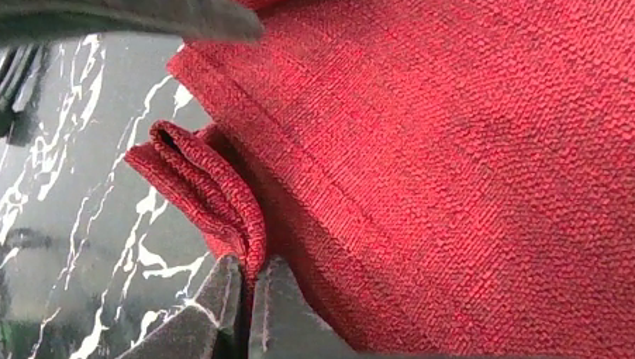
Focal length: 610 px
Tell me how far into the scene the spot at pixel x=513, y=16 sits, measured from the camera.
118 millimetres.

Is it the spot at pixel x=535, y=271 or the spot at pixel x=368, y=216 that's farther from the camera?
The spot at pixel x=368, y=216.

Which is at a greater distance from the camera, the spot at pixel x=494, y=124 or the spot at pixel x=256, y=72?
The spot at pixel x=256, y=72.

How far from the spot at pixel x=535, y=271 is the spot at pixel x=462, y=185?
22 millimetres.

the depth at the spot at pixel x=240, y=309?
111 millimetres.

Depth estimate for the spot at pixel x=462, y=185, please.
121 millimetres.

